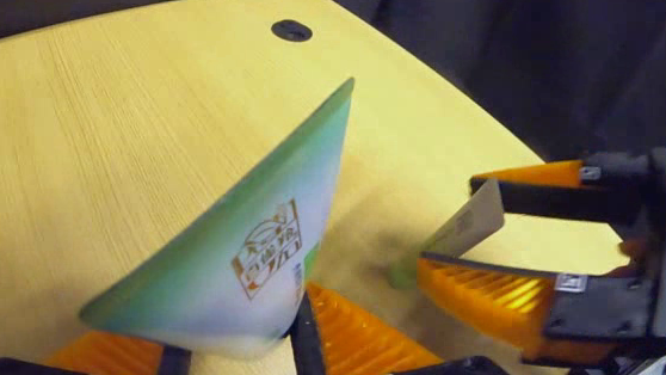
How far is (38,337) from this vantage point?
0.17 meters

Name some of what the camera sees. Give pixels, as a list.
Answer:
- green tube (245, 251)

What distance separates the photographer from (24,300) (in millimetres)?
176

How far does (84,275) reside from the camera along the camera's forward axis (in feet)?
0.67

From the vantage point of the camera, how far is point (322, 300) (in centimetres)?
14.0

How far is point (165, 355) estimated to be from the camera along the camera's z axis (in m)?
0.09

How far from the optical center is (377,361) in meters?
0.10

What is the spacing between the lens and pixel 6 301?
0.554ft

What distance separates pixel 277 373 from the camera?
21.9 centimetres
